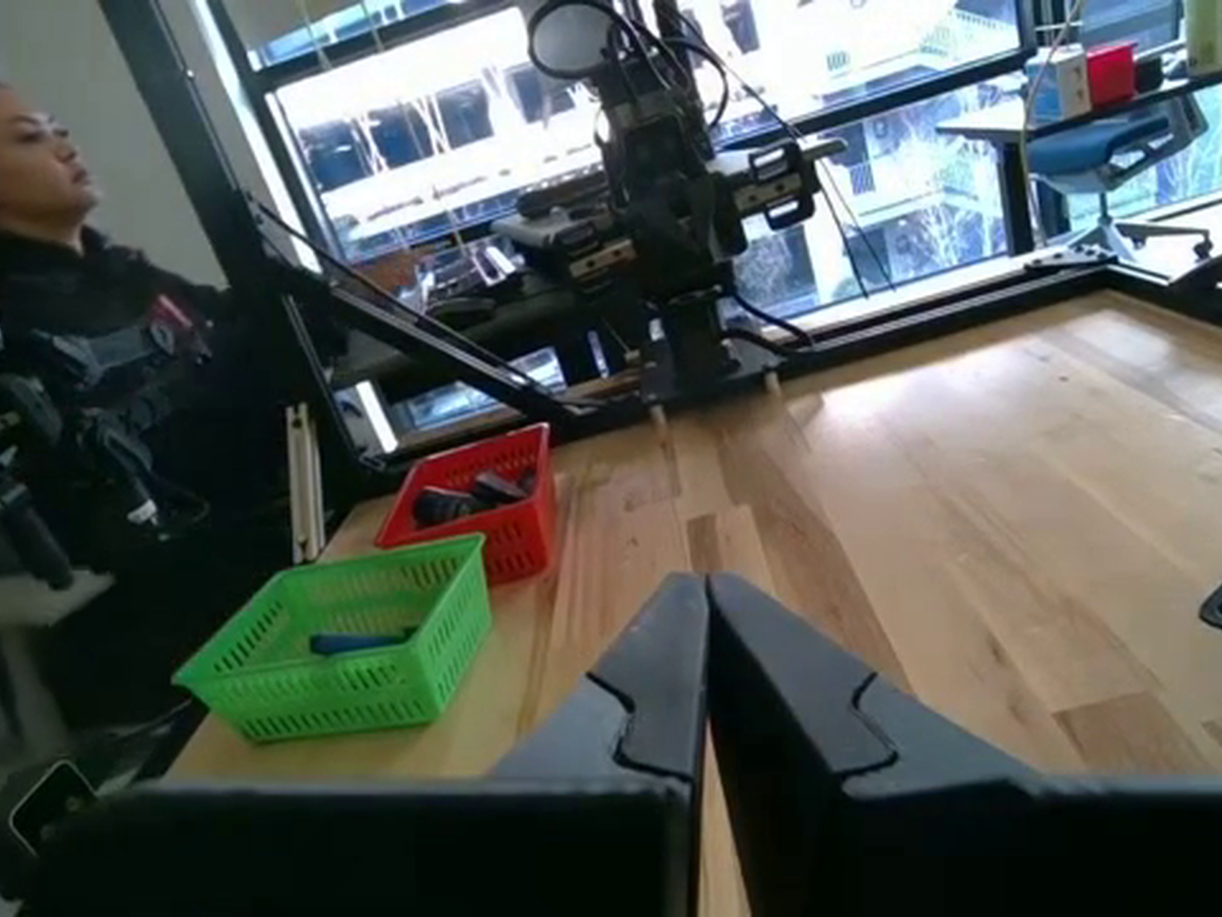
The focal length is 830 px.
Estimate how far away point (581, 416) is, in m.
0.77
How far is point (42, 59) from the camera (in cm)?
297.4
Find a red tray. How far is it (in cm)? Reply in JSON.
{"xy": [520, 526], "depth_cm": 53.0}
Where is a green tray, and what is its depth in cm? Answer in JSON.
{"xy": [281, 691], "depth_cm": 42.7}
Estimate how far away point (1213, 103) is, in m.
3.27
